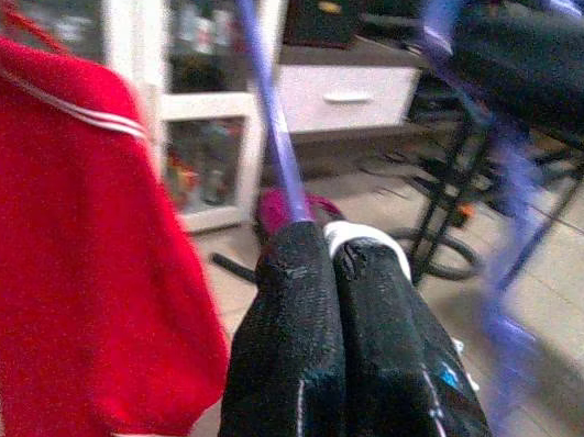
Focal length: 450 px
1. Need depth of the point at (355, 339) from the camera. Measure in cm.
Roughly 7cm
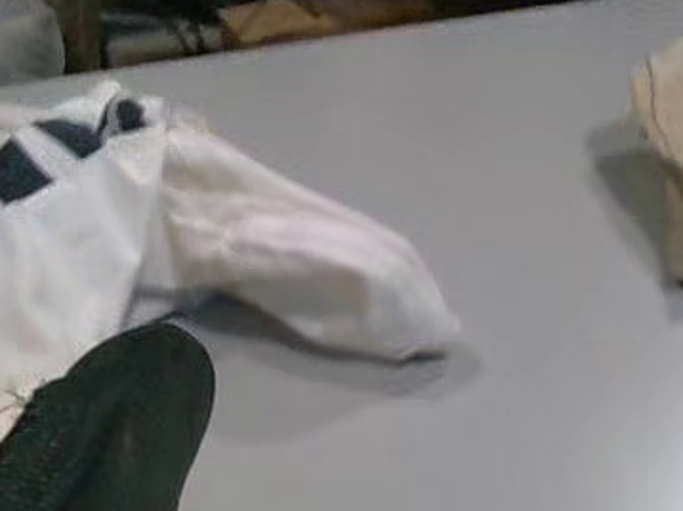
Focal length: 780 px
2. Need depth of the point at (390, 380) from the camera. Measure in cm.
Roughly 31cm
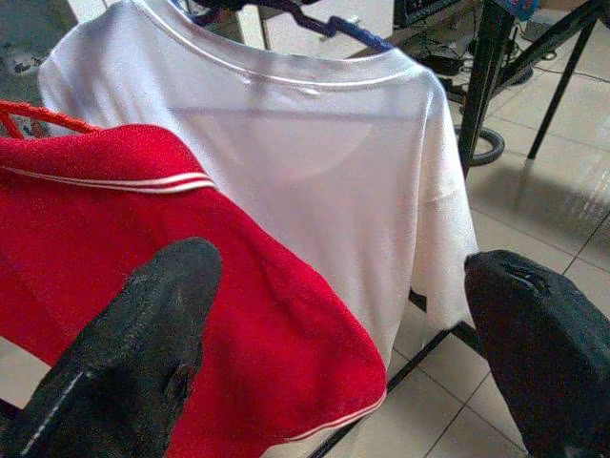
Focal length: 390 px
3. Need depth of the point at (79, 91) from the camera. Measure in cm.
Roughly 30cm
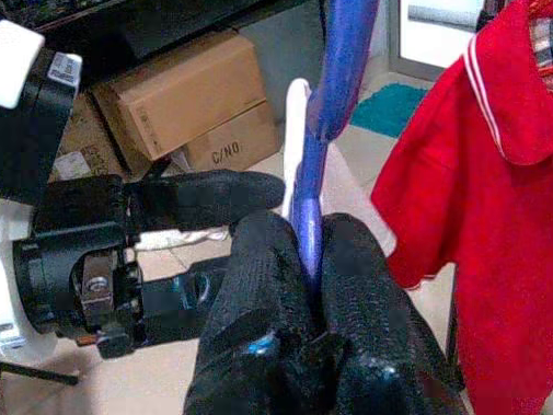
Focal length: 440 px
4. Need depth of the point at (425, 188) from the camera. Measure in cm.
Roughly 46cm
